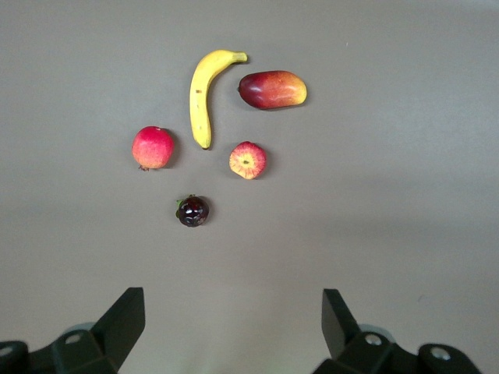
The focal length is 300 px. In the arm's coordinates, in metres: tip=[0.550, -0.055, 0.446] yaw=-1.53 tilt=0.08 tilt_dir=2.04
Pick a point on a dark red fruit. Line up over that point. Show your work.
Dark red fruit: at (192, 210)
Going straight down, the gripper lands at: (264, 193)
Gap right in the picture ≈ -0.135 m
Gap up in the picture ≈ -0.027 m
Picture right, in the arm's axes = (cos(yaw), sin(yaw)) = (cos(-1.53), sin(-1.53)) = (0.041, -0.999)
Picture up, in the arm's axes = (-sin(yaw), cos(yaw)) = (0.999, 0.041)
Move = gap right × picture right + gap up × picture up = -0.135 × (0.041, -0.999) + (-0.027) × (0.999, 0.041) = (-0.033, 0.134) m
Target = tip + move = (0.550, -0.055) + (-0.033, 0.134) = (0.517, 0.079) m
Length of the move = √((-0.033)² + 0.134²) = 0.138 m
Lined up to begin with (within 0.02 m)? 0.138 ≥ 0.02, so no
